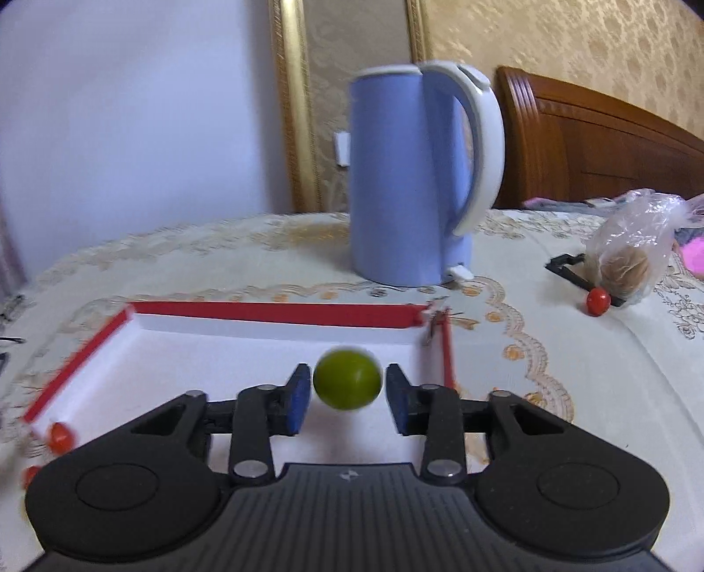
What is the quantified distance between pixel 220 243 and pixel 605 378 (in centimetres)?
54.6

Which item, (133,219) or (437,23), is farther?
(133,219)

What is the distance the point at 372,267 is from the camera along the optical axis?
0.359 metres

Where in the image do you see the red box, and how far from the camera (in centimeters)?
(273,313), 27.3 centimeters

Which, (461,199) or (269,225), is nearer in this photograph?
(461,199)

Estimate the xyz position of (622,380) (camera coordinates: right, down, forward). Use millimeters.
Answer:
(218, 69, 185)

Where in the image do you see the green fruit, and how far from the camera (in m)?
(347, 384), 0.128 m

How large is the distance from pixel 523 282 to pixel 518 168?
65.4 cm

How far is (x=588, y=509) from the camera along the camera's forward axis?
36 millimetres

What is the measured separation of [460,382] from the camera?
8.68 inches

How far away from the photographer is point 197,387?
0.233 metres

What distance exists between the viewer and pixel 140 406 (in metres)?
0.216

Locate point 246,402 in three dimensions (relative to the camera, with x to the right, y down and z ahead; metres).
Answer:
(-0.027, 0.030, 0.084)

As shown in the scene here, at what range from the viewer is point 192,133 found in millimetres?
794

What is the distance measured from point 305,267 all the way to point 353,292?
0.300ft

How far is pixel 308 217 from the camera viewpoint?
0.603 metres

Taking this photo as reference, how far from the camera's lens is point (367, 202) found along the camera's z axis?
330 mm

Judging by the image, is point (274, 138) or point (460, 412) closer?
point (460, 412)

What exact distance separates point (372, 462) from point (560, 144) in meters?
1.028

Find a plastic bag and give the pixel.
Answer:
[633,247]
